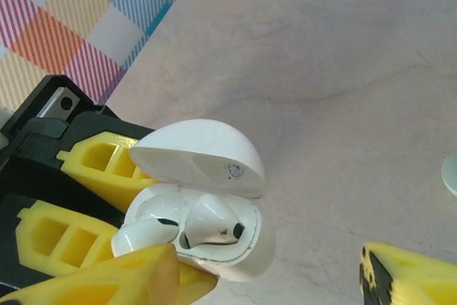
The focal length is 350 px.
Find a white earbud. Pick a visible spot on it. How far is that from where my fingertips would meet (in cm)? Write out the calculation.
Where the fingertips would meet: at (268, 261), depth ~ 9.3 cm
White earbud: at (211, 224), depth ~ 9.3 cm
Forward = object depth - fingertip depth = 9.3 - 9.3 = 0.0 cm
Right of the fingertips ~ -1.5 cm
Down from the fingertips ~ -1.0 cm
Distance = sqrt(forward**2 + right**2 + down**2) = sqrt(0.0**2 + (-1.5)**2 + (-1.0)**2) = 1.8 cm
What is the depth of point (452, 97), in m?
0.322
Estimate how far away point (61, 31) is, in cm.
62.8
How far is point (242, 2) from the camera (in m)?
0.576
